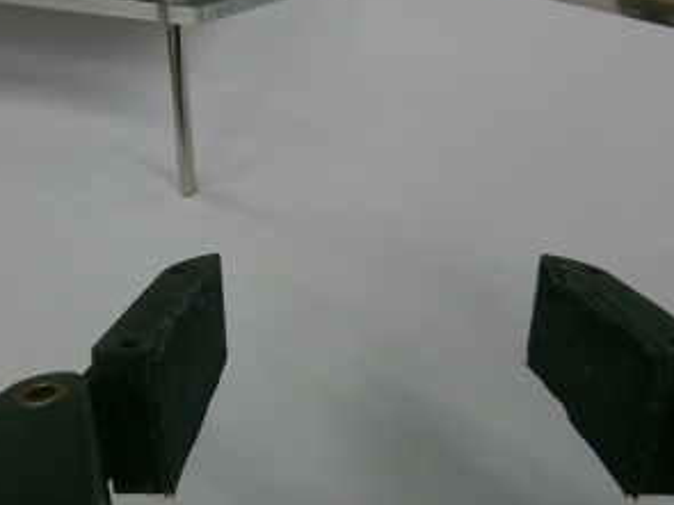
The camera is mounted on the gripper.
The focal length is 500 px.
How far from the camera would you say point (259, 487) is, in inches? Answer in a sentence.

The z-distance from the camera to point (259, 487) is 4.7 in.

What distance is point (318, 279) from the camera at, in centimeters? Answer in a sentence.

In this image, the depth of point (318, 279) is roughly 16.7 cm.

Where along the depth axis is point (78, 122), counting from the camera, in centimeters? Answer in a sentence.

The camera is separated from point (78, 122) by 22.6 cm.

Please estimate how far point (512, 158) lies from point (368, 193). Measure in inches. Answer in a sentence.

The distance separating point (512, 158) and point (368, 193) is roughly 2.7 in.

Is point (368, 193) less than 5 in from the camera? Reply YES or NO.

NO

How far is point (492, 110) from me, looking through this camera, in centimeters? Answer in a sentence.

In camera coordinates, point (492, 110) has a depth of 24.2 cm.

